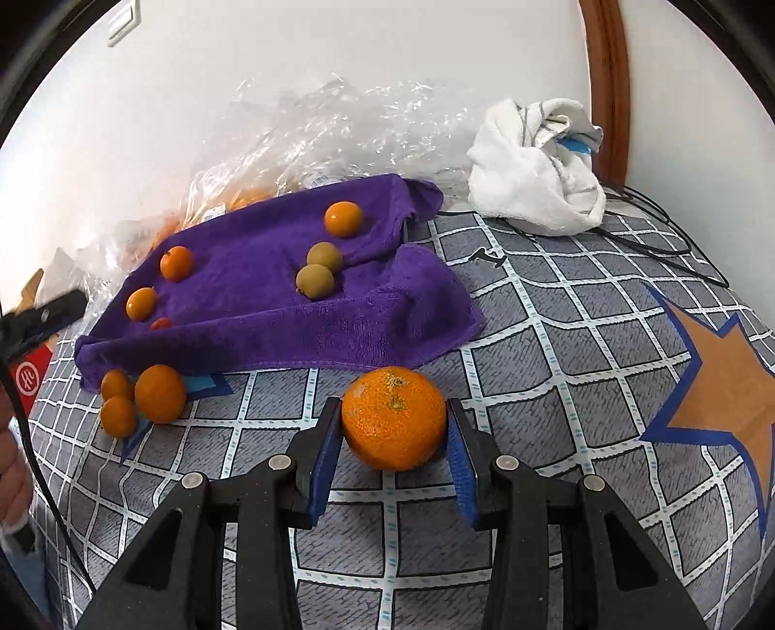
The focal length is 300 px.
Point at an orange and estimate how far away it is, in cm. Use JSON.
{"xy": [394, 412], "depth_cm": 10.0}
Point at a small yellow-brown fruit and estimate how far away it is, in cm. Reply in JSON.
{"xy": [313, 278], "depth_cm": 19.3}
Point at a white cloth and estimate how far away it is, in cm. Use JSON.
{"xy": [526, 180], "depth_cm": 19.4}
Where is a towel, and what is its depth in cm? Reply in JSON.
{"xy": [399, 307], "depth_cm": 14.2}
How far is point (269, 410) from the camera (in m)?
0.151
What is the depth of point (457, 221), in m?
0.248
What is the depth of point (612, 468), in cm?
9.1
